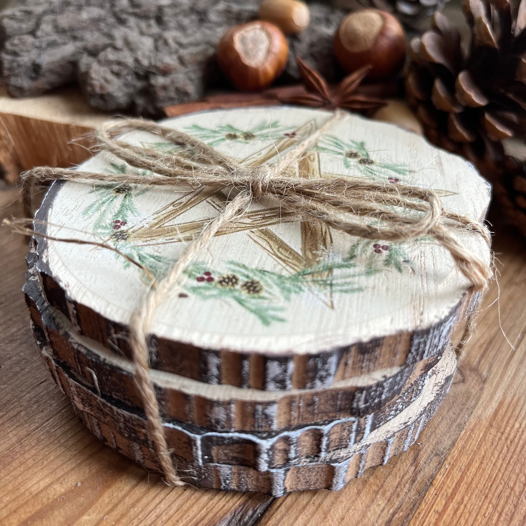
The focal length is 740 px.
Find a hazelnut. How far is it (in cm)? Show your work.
Position in the image: (252, 55)
Edges: (224, 75), (282, 33)
Size in pixels = √((282 − 224)² + (75 − 33)²) = 72 px
True size ≈ 2.2 cm
Depth = focal length × true size ÷ size in pixels = 740 × 2.2 ÷ 72 = 22.6 cm
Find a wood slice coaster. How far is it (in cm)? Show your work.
Position in the image: (264, 261)
Edges: (40, 261), (488, 257)
Size in pixels = √((488 − 40)² + (261 − 257)²) = 448 px
True size ≈ 8.4 cm
Depth = focal length × true size ÷ size in pixels = 740 × 8.4 ÷ 448 = 13.9 cm
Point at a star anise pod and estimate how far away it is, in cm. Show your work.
Position in the image: (334, 93)
Edges: (280, 97), (384, 101)
Size in pixels = √((384 − 280)² + (101 − 97)²) = 104 px
True size ≈ 3.3 cm
Depth = focal length × true size ÷ size in pixels = 740 × 3.3 ÷ 104 = 23.5 cm
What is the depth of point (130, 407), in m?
0.143
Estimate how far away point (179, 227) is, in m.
0.150
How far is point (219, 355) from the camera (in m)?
0.128
